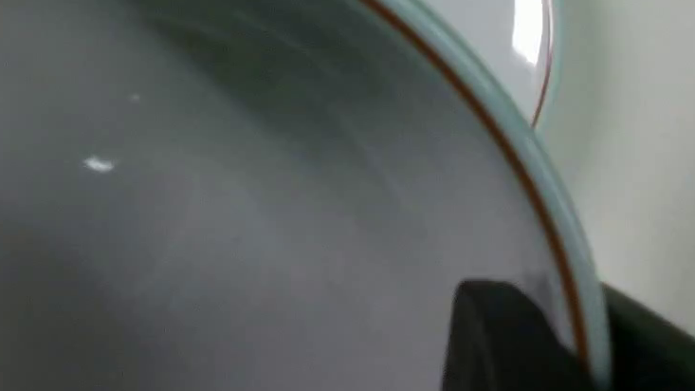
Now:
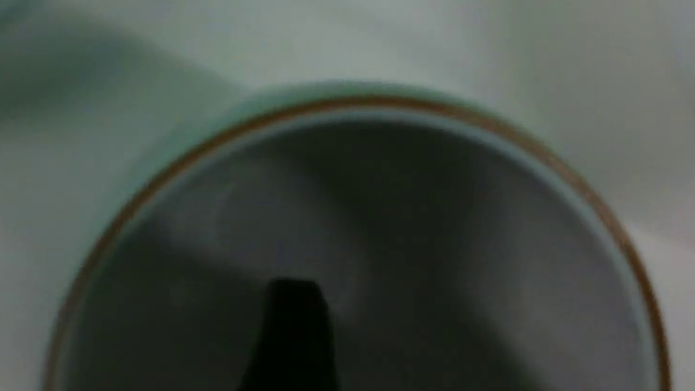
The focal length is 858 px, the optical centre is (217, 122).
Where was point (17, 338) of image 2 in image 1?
out of view
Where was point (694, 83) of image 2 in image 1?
out of view
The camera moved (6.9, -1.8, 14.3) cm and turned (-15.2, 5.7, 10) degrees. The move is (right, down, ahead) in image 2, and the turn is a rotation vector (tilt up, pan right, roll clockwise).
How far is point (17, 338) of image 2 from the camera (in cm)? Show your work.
In image 1: out of view, so can't triangulate
Estimated depth ≈ 17.1 cm
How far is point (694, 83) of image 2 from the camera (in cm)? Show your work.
In image 1: out of view, so can't triangulate
Estimated depth ≈ 17.7 cm
